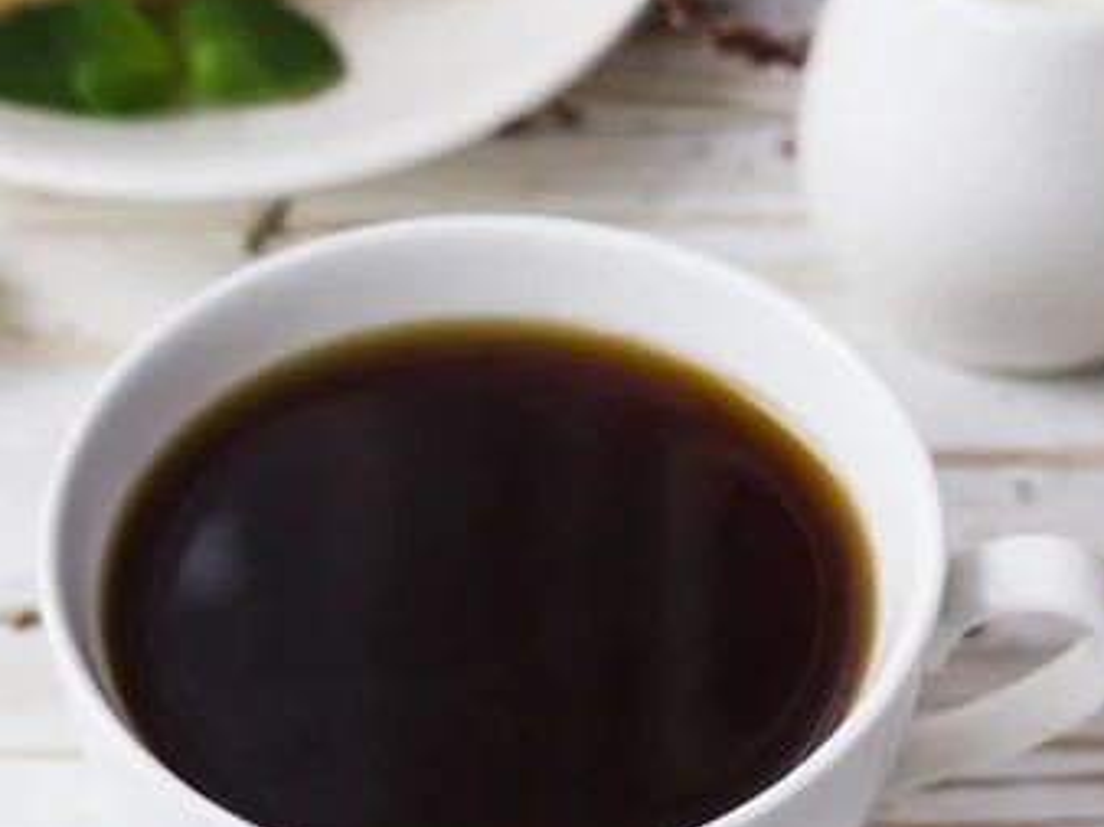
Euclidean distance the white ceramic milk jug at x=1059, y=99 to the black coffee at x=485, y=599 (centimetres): 10.4
